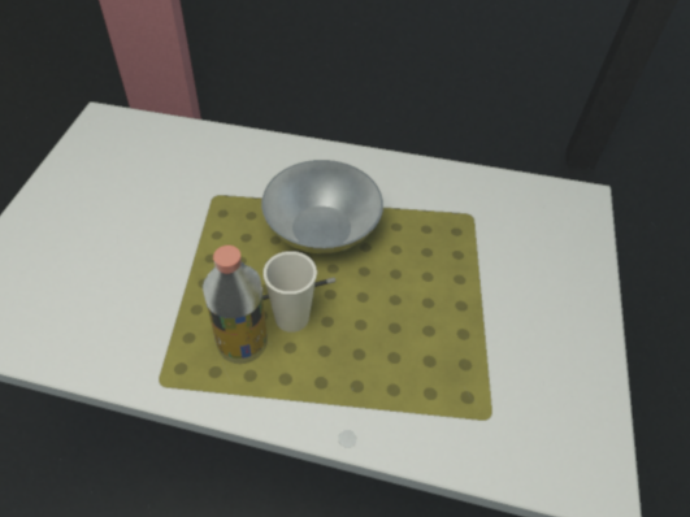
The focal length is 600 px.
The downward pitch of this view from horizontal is 52 degrees.
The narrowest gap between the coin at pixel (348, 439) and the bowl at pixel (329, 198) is 25cm.
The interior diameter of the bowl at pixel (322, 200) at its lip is 17cm.
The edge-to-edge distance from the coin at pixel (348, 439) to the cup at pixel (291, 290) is 15cm.
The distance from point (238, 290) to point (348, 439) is 23cm.
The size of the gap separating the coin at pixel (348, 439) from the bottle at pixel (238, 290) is 15cm.
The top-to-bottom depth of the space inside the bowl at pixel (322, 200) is 6cm.
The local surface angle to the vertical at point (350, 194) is 39 degrees.
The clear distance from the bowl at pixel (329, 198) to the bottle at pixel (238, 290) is 11cm.
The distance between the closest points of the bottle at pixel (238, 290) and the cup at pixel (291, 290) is 1cm.
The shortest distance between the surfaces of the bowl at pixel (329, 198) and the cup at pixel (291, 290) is 5cm.
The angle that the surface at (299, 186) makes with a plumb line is 37 degrees.
